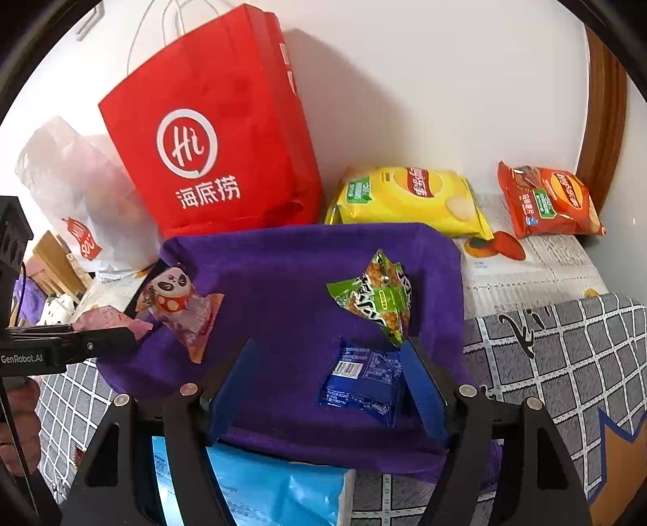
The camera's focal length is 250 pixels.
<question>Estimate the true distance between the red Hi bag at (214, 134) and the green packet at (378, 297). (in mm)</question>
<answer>Roughly 214 millimeters</answer>
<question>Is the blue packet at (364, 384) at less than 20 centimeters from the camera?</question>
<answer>Yes</answer>
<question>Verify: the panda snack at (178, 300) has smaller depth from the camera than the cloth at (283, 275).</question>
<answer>Yes</answer>
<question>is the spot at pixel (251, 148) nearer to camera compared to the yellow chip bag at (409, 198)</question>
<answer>Yes</answer>
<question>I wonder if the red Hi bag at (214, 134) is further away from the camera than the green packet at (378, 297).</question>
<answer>Yes</answer>
